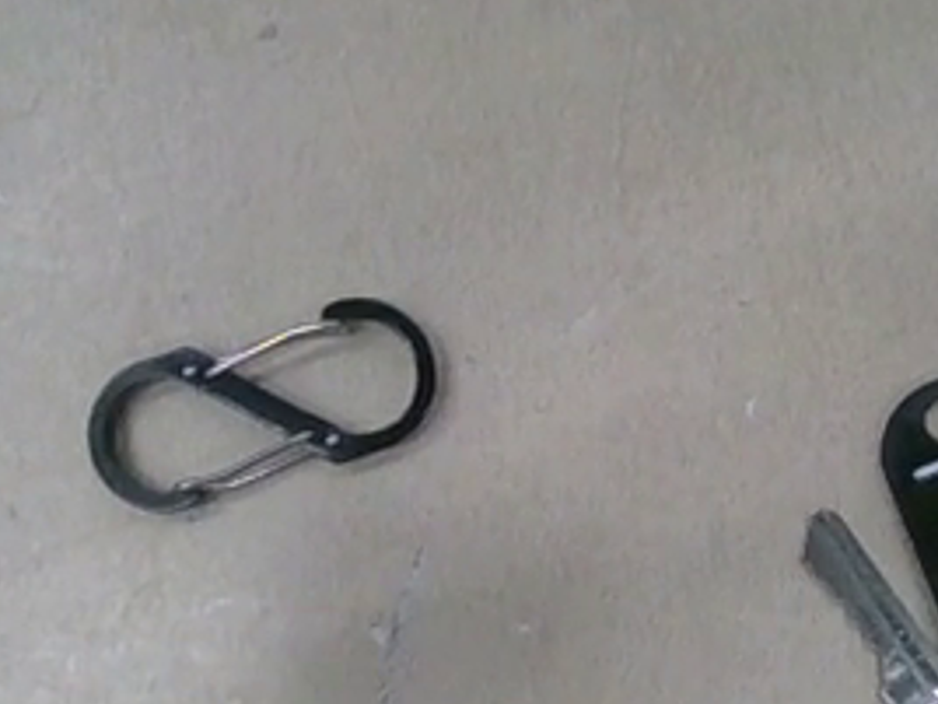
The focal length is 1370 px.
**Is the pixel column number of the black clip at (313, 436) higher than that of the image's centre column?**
no

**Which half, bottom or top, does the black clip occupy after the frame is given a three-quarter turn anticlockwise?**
top

